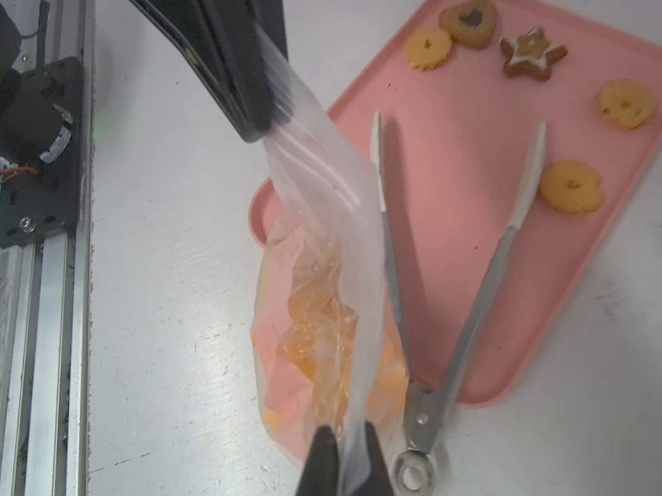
**Question:** Up or down, and how much, to bring the fingers in line with the brown star in the wrist camera picture? (in inches) No need to be exact.
**Answer:** 2 up

**Question:** Estimate the left/right move needed to align the gripper with the pink tray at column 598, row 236. (in inches) No need to be exact.
**Answer:** 7 to the right

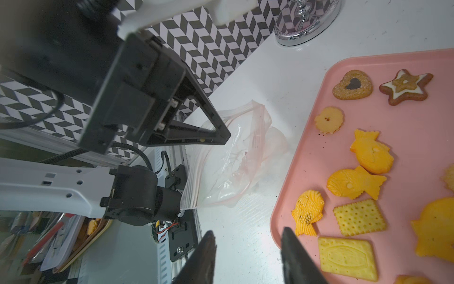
**Question:** Up or down, and how much, to bring the fingers in line with the pink tray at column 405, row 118 in the wrist camera picture? (in inches) No need to be exact.
**Answer:** 1 up

**Question:** Estimate the left/right move needed to align the gripper with the brown heart. (in inches) No need to be exact.
**Answer:** 7 to the right

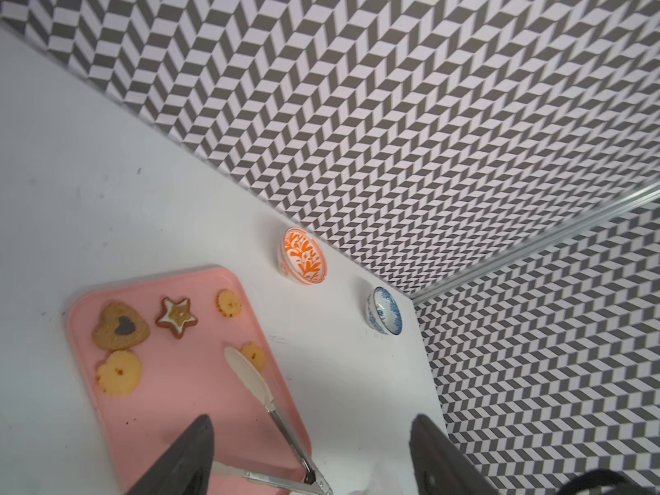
**Question:** Estimate the left/right move needed to align the gripper with the heart. (in inches) No need to be exact.
**Answer:** 8 to the left

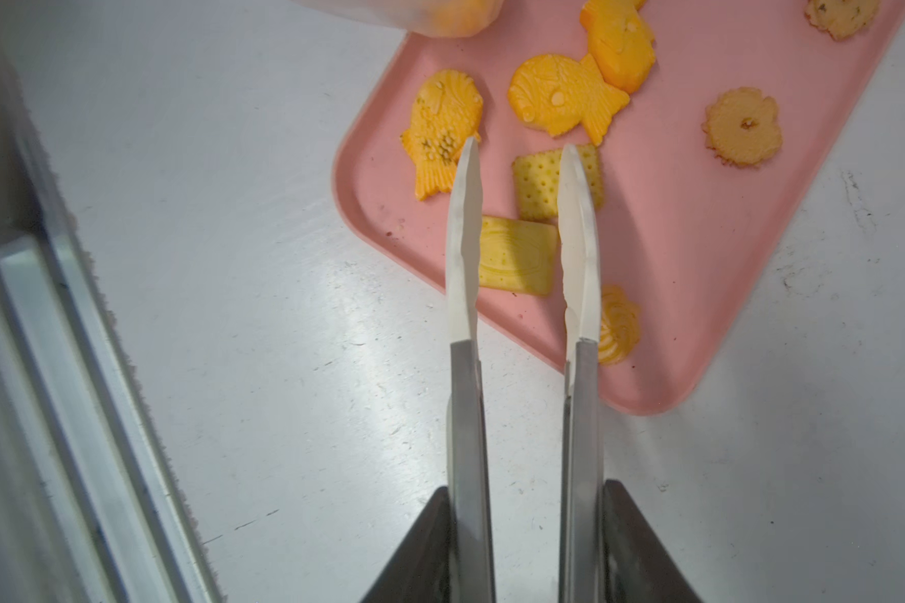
**Question:** Estimate the left/right move needed to align the gripper with the swirl. (in inches) No need to be exact.
**Answer:** 2 to the right

